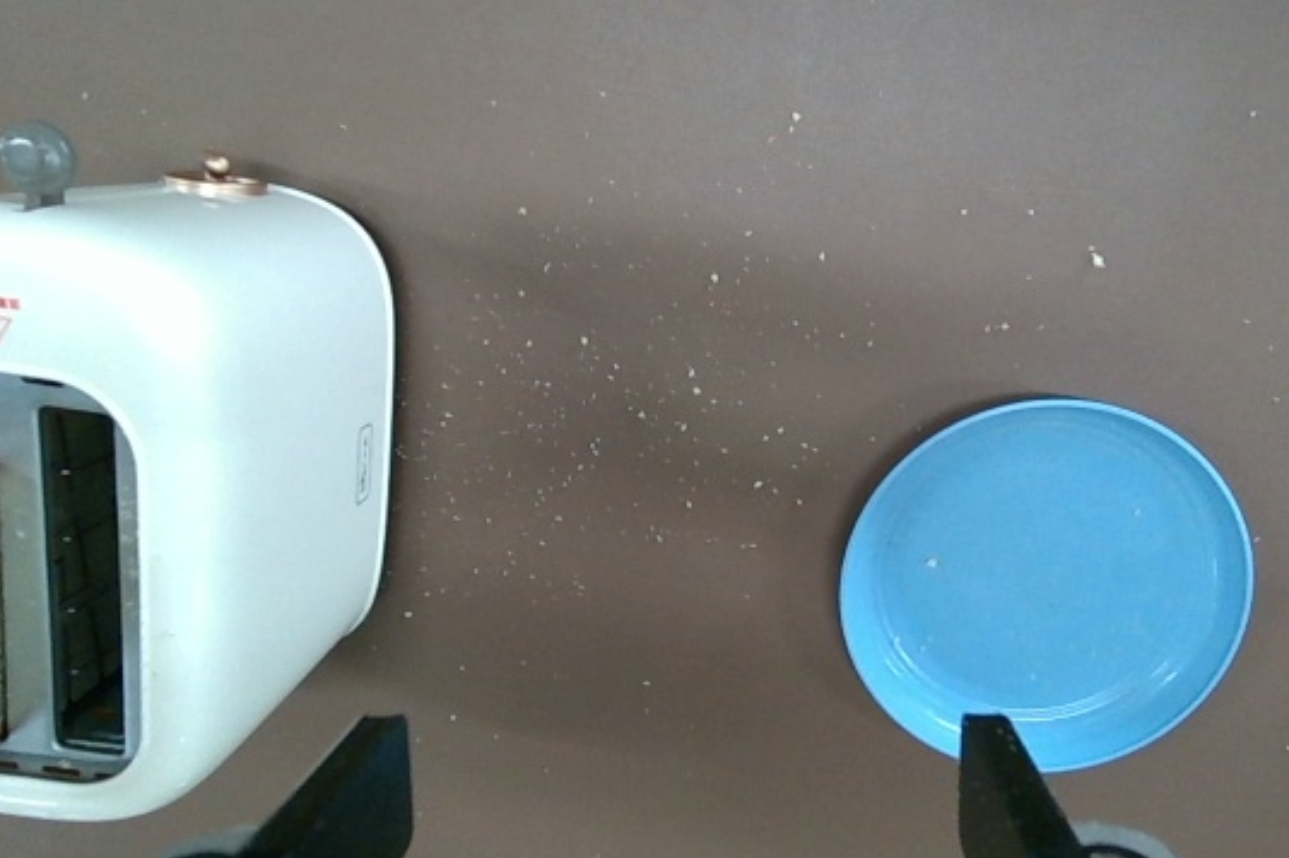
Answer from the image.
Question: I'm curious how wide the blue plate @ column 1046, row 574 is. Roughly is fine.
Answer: 20 centimetres

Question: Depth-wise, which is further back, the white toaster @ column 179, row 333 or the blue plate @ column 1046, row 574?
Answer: the blue plate

